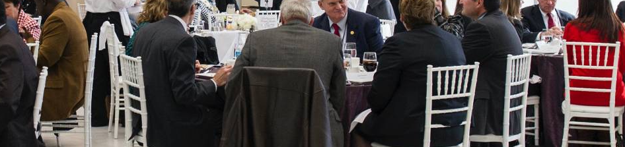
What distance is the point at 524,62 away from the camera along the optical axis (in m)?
5.95

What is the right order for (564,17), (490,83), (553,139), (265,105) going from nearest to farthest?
(265,105), (490,83), (553,139), (564,17)

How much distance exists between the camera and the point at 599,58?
22.1 feet

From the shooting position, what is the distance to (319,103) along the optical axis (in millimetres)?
4773

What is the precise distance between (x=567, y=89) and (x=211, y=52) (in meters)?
1.97

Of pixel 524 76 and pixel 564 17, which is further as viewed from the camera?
pixel 564 17

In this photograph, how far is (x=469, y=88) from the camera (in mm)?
5609

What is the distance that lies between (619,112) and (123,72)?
2.79m

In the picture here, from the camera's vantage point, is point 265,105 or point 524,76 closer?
point 265,105

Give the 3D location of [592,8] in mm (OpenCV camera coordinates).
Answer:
(1526, -357, 6765)

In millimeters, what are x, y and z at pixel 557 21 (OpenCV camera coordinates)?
(1605, -346, 8103)

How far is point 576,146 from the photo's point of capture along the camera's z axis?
727 centimetres

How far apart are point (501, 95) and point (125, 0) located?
4275 mm

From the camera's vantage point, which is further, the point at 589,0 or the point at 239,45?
the point at 239,45

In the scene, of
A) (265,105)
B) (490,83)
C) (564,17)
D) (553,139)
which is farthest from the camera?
(564,17)

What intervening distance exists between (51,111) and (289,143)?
2.32 m

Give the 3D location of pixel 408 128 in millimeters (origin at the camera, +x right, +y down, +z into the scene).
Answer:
(414, 238, 5300)

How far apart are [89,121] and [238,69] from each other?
7.79 ft

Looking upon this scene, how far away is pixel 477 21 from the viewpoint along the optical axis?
590cm

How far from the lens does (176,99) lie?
513 cm

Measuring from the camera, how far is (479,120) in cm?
579

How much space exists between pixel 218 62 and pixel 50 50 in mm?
952

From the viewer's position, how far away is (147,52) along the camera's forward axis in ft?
17.2
